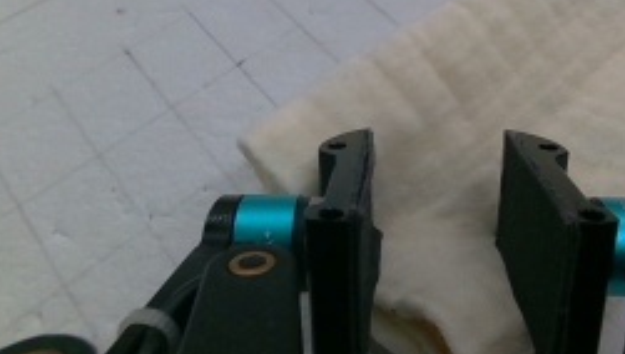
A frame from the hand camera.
- Depth reading at the point at column 68, row 158? No need to be exact. Tell me briefly.
- Close to 134 mm.
- how far is the point at column 68, row 158 from the point at column 46, row 280 in real life
No need to be exact. Tell me briefly.
- approx 29 mm
- in the picture how much farther away the point at column 466, row 33 is than the point at column 362, row 345
No need to be exact. Answer in a sentence.
- My estimate is 39 mm.
- Depth difference? the point at column 252, row 183 vs. the point at column 344, row 272. No need to be exact. Tell me briefly.
- Estimated 38 mm.
- Could you tell me how far apart the point at column 539, row 46 and the point at column 252, row 183 really are? No need to be exact. Tell me briefly.
- Looks like 72 mm.
- What's the depth to the point at column 539, row 46? No need to be exact. Answer in a sentence.
- The camera is 119 mm from the point at column 539, row 46.
- How far does the camera sit from the point at column 46, row 280? No need to be exact. Tell me briefly.
- Maybe 121 mm.
